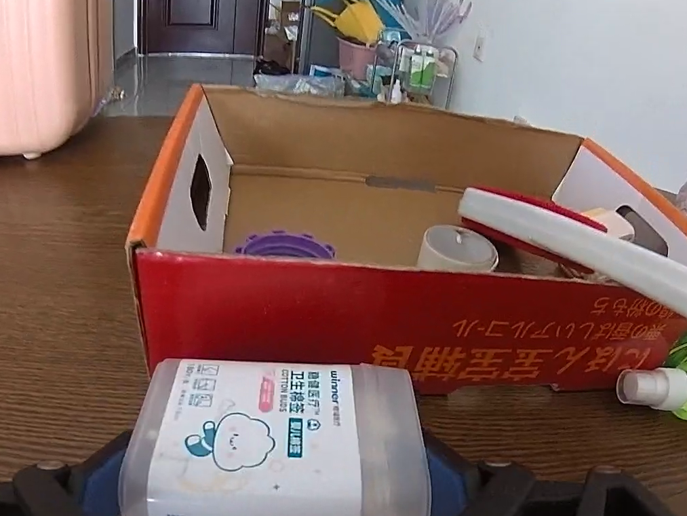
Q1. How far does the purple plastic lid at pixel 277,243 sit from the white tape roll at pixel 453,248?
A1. 101 millimetres

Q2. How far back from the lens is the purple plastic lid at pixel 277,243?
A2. 269 millimetres

